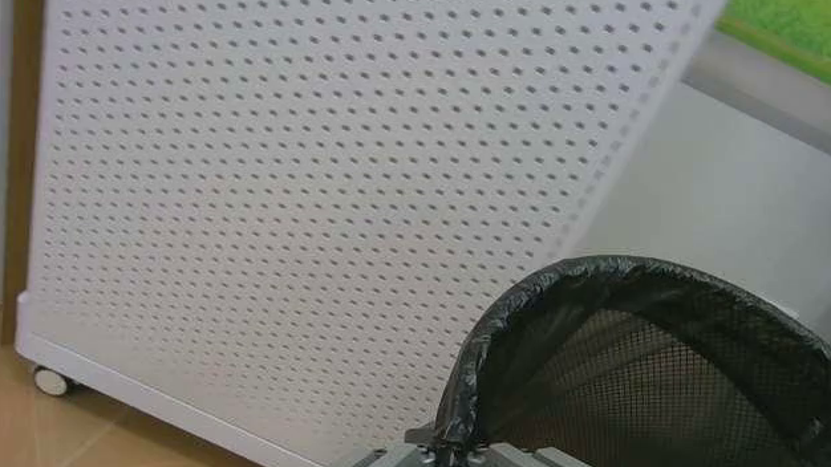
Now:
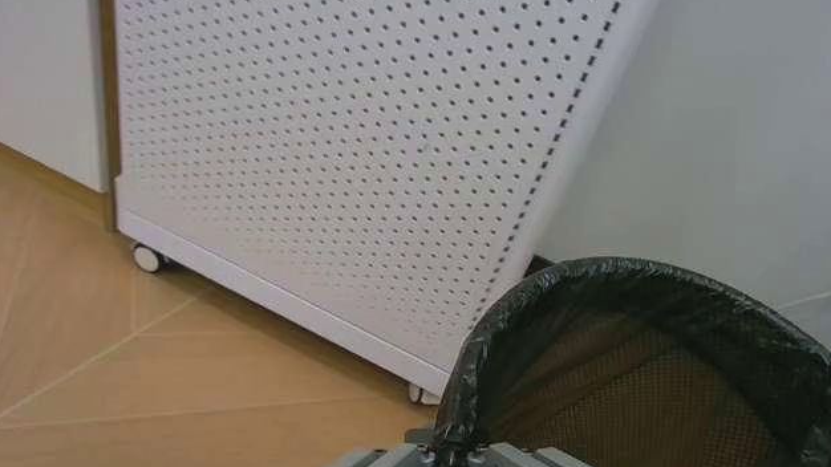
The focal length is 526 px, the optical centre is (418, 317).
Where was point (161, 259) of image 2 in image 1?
[69, 383]
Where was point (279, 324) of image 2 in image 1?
[212, 447]
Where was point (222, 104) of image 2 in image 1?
[168, 238]
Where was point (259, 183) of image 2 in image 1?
[206, 318]
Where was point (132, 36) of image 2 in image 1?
[58, 158]
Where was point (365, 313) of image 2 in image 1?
[319, 447]
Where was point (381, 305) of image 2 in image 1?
[338, 440]
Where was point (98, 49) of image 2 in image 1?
[4, 159]
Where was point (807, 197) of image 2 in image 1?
hidden
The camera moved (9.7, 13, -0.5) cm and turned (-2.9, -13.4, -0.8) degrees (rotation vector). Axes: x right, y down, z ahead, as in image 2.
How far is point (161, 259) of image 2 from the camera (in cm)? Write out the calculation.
Same point in image 1: (69, 383)
Lens distortion: small
Corrected for the turn = (69, 383) rotated by (2.9, 13.4, 0.8) degrees = (225, 347)
Shift in y = 347 - 259 = 88 px
Pixels from centre = 347 - 317 = 30 px
Depth = (focal length × move down - pixels from centre × move ahead) / shift = (526 × 13 - 30 × (-0.5)) / 88 = (6838 - (-15)) / 88 = 6853 / 88 = 77.9 cm
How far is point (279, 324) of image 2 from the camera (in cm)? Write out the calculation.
Same point in image 1: (212, 447)
Lens distortion: small
Corrected for the turn = (212, 447) rotated by (2.9, 13.4, 0.8) degrees = (344, 410)
Shift in y = 410 - 324 = 86 px
Pixels from centre = 410 - 317 = 93 px
Depth = (focal length × move down - pixels from centre × move ahead) / shift = (526 × 13 - 93 × (-0.5)) / 86 = (6838 - (-46.5)) / 86 = 6884.5 / 86 = 80.1 cm
